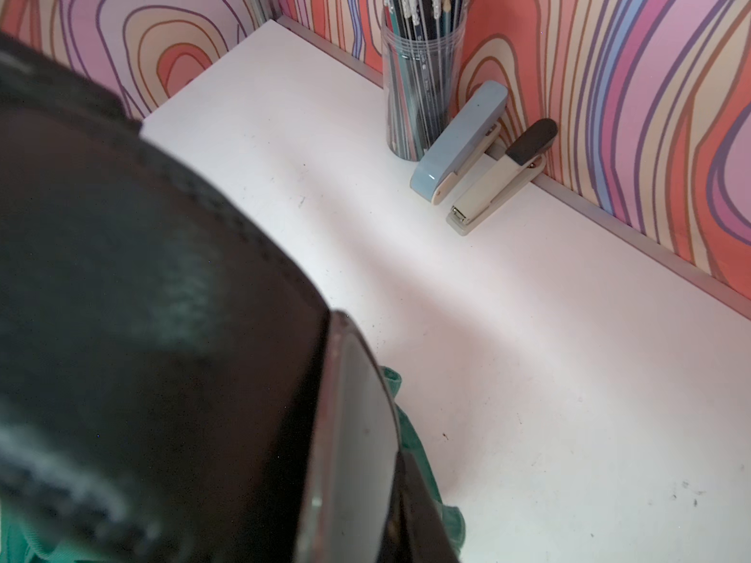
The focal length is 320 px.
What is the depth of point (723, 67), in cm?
26.6
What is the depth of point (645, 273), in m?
0.367
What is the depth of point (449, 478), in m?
0.314
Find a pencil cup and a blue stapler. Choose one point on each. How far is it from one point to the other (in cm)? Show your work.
Pencil cup: at (419, 62), depth ≈ 32.8 cm
Blue stapler: at (473, 128), depth ≈ 38.5 cm
Difference across the image ≈ 8.1 cm
Depth difference = 38.5 - 32.8 = 5.7 cm
Distance = sqrt(difference across the image^2 + depth difference^2) = sqrt(8.1^2 + 5.7^2) = 9.9 cm
